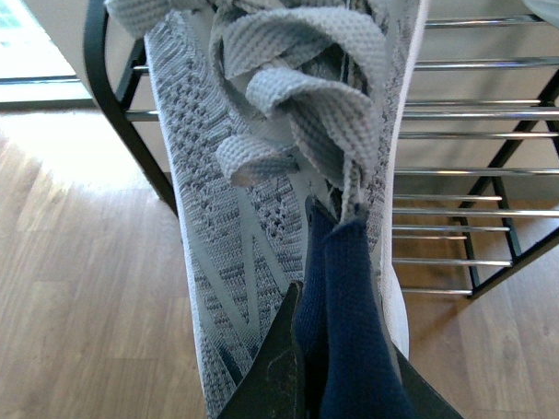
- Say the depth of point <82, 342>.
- ~24.9 in
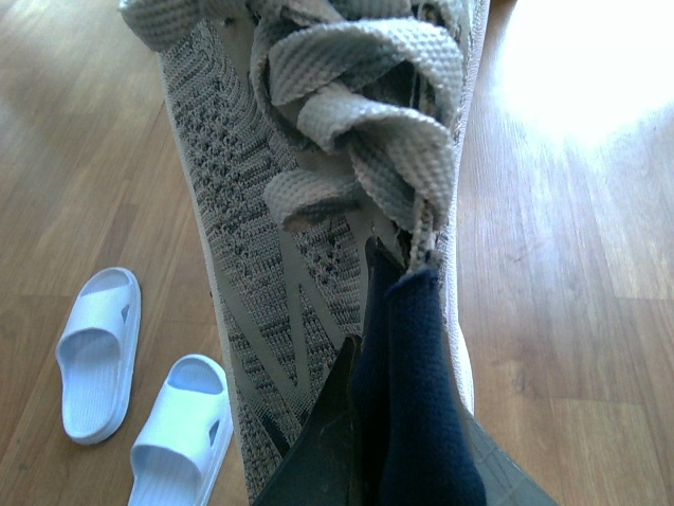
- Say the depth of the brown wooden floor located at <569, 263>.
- ~23.2 in
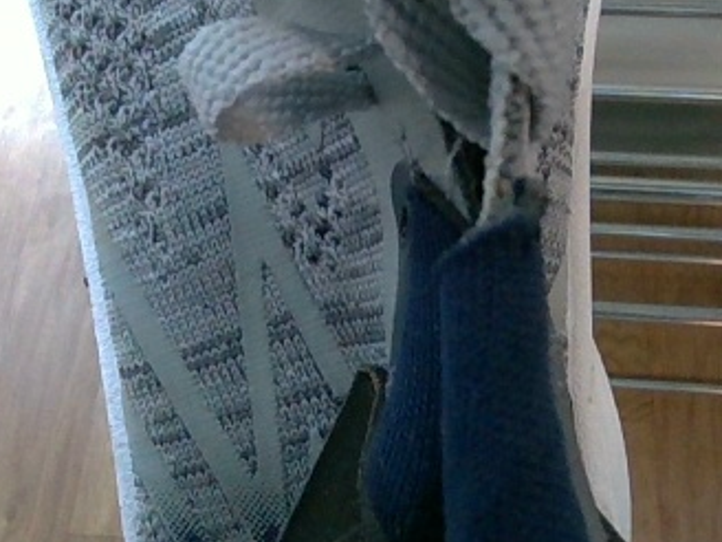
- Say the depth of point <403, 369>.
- ~2.8 in
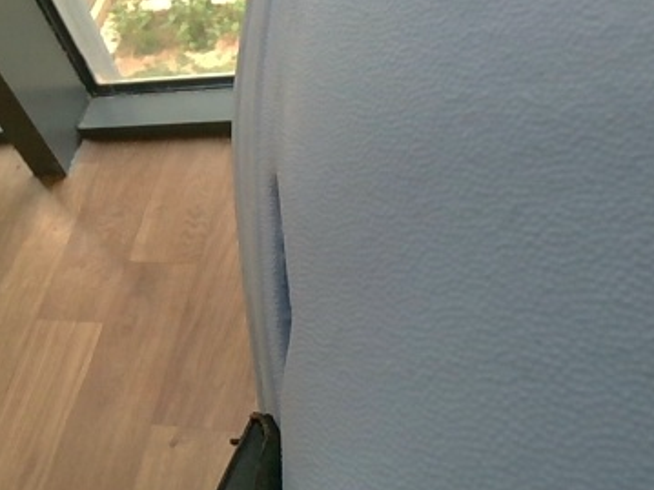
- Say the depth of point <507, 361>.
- ~2.5 in
